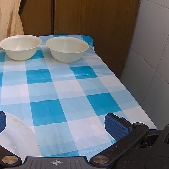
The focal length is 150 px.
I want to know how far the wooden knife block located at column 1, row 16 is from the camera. 37.1 cm
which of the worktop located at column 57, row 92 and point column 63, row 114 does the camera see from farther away The worktop located at column 57, row 92
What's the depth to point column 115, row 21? 60.8 cm
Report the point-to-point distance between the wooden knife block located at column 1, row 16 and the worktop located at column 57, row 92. 29.0 cm
